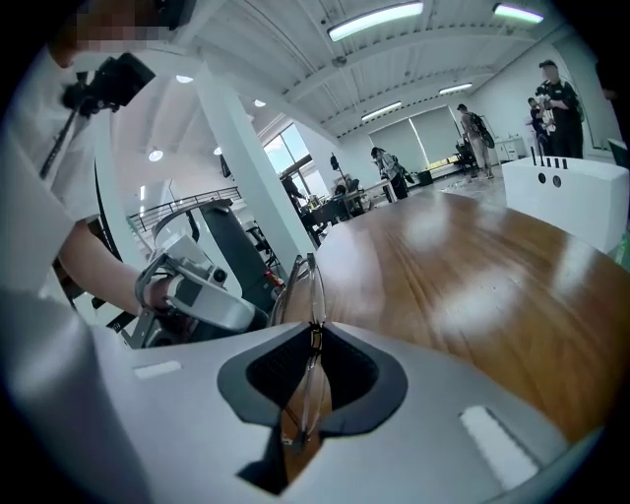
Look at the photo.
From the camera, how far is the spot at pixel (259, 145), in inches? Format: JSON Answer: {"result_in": 37.4}
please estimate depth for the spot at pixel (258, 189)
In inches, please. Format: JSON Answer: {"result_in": 37.0}
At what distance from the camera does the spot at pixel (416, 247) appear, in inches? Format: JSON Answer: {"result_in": 11.4}
